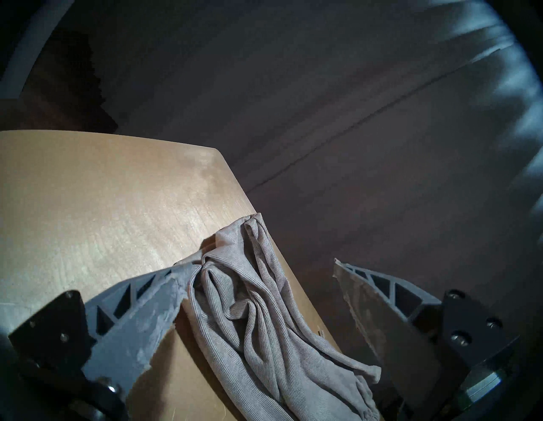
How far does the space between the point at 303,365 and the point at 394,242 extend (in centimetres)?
83.1

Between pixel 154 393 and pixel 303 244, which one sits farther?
pixel 303 244

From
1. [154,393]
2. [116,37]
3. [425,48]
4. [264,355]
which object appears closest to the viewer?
[154,393]

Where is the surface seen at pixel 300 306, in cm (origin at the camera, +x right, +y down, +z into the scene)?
(7.3, 21.4, 44.1)

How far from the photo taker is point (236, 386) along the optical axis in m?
0.17

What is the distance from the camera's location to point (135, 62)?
1.07 meters

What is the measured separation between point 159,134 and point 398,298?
1306mm

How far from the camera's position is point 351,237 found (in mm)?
965

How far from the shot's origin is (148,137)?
112.8 centimetres

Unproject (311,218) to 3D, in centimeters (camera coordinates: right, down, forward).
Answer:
(21.6, 4.7, 99.8)

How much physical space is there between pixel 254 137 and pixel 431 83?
33.60 inches

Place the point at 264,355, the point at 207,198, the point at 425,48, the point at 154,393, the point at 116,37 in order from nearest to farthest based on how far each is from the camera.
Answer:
the point at 154,393
the point at 264,355
the point at 207,198
the point at 425,48
the point at 116,37

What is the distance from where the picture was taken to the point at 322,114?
90.3 centimetres

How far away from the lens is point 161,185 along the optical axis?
258 mm

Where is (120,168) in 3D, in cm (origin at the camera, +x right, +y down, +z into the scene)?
(-16.2, -4.5, 21.2)

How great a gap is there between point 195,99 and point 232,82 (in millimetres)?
220

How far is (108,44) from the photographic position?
110.0cm

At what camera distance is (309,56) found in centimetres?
86.7

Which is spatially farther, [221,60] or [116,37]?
[116,37]

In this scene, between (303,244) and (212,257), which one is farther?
(303,244)

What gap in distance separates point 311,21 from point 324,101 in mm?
399

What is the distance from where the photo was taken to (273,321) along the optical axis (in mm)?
199

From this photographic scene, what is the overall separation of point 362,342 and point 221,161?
3.922 feet
